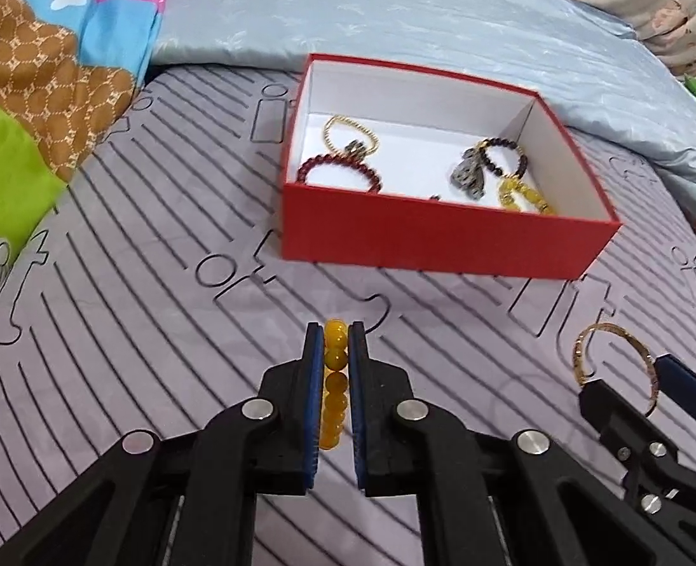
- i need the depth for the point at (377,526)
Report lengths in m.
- 0.169 meters.
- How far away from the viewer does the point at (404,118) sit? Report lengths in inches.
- About 13.9 inches.
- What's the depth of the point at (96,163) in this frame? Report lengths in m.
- I'd estimate 0.276 meters.
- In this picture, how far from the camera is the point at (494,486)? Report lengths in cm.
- The camera is 7.0 centimeters from the point at (494,486).
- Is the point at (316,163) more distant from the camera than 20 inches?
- Nope
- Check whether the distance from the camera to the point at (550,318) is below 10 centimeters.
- Nope
